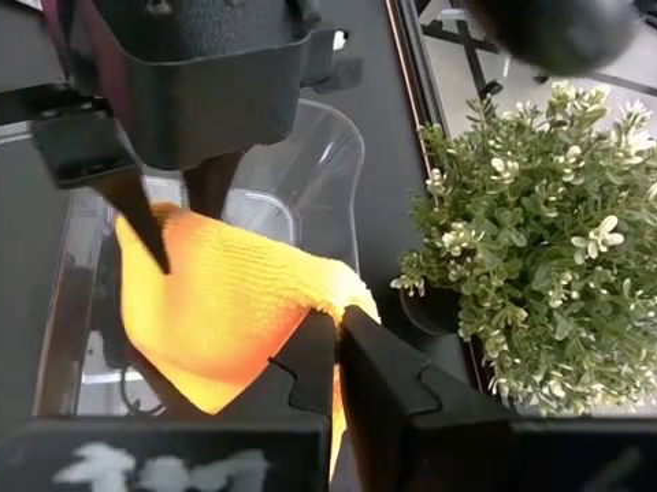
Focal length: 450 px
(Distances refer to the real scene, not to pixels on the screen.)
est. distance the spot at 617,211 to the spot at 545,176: 1.5 inches.
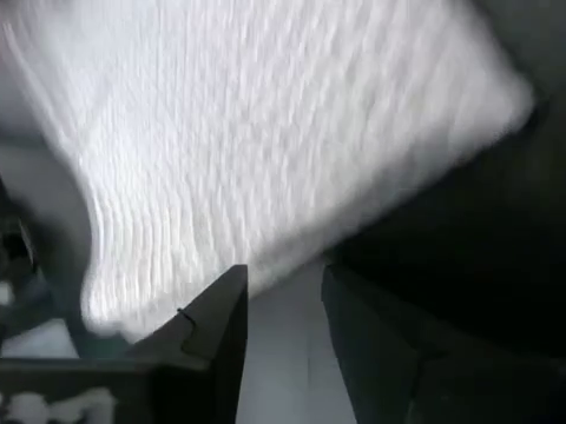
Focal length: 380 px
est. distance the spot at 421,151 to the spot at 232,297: 2.1 inches.
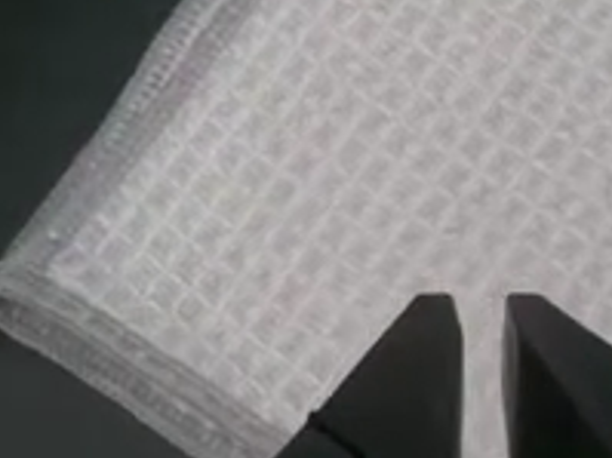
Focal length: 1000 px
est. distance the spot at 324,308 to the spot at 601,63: 3.1 inches.
